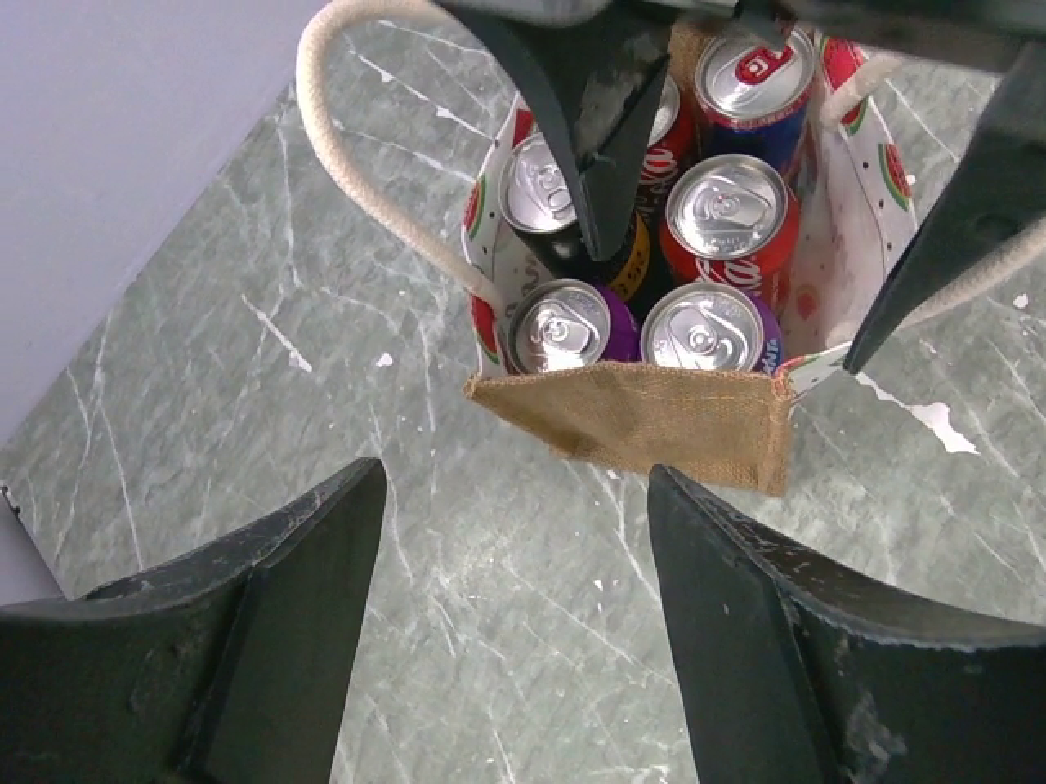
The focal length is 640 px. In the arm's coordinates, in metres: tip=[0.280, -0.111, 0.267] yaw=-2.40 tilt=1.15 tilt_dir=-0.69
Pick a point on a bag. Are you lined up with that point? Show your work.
Bag: pixel (626, 417)
Going straight down, the gripper lands at: (663, 529)
Gap right in the picture ≈ -0.004 m
Gap up in the picture ≈ 0.050 m
Picture right, in the arm's axes = (cos(yaw), sin(yaw)) = (cos(-2.40), sin(-2.40)) = (-0.737, -0.675)
Picture up, in the arm's axes = (-sin(yaw), cos(yaw)) = (0.675, -0.737)
Move = gap right × picture right + gap up × picture up = -0.004 × (-0.737, -0.675) + 0.050 × (0.675, -0.737) = (0.037, -0.034) m
New position = tip + move = (0.280, -0.111) + (0.037, -0.034) = (0.317, -0.145) m
Distance to move = √(0.037² + (-0.034)²) = 0.050 m
Lined up (within 0.02 m)? 0.050 ≥ 0.02, so no
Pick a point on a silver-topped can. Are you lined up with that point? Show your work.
Silver-topped can: pixel (706, 327)
Going straight down, the gripper lands at: (663, 529)
Gap right in the picture ≈ 0.037 m
Gap up in the picture ≈ 0.082 m
Picture right, in the arm's axes = (cos(yaw), sin(yaw)) = (cos(-2.40), sin(-2.40)) = (-0.737, -0.675)
Picture up, in the arm's axes = (-sin(yaw), cos(yaw)) = (0.675, -0.737)
Move = gap right × picture right + gap up × picture up = 0.037 × (-0.737, -0.675) + 0.082 × (0.675, -0.737) = (0.028, -0.085) m
New position = tip + move = (0.280, -0.111) + (0.028, -0.085) = (0.308, -0.196) m
Distance to move = √(0.028² + (-0.085)²) = 0.089 m
Lined up (within 0.02 m)? 0.089 ≥ 0.02, so no
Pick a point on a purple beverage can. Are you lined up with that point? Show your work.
Purple beverage can: pixel (572, 325)
Going straight down, the gripper lands at: (663, 529)
Gap right in the picture ≈ -0.024 m
Gap up in the picture ≈ 0.091 m
Picture right, in the arm's axes = (cos(yaw), sin(yaw)) = (cos(-2.40), sin(-2.40)) = (-0.737, -0.675)
Picture up, in the arm's axes = (-sin(yaw), cos(yaw)) = (0.675, -0.737)
Move = gap right × picture right + gap up × picture up = -0.024 × (-0.737, -0.675) + 0.091 × (0.675, -0.737) = (0.079, -0.051) m
New position = tip + move = (0.280, -0.111) + (0.079, -0.051) = (0.359, -0.162) m
Distance to move = √(0.079² + (-0.051)²) = 0.094 m
Lined up (within 0.02 m)? 0.094 ≥ 0.02, so no
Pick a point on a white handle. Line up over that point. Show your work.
White handle: pixel (437, 252)
Going straight down, the gripper lands at: (663, 529)
Gap right in the picture ≈ -0.063 m
Gap up in the picture ≈ 0.103 m
Picture right, in the arm's axes = (cos(yaw), sin(yaw)) = (cos(-2.40), sin(-2.40)) = (-0.737, -0.675)
Picture up, in the arm's axes = (-sin(yaw), cos(yaw)) = (0.675, -0.737)
Move = gap right × picture right + gap up × picture up = -0.063 × (-0.737, -0.675) + 0.103 × (0.675, -0.737) = (0.116, -0.033) m
New position = tip + move = (0.280, -0.111) + (0.116, -0.033) = (0.396, -0.144) m
Distance to move = √(0.116² + (-0.033)²) = 0.121 m
Lined up to begin with (within 0.02 m)? 0.121 ≥ 0.02, so no
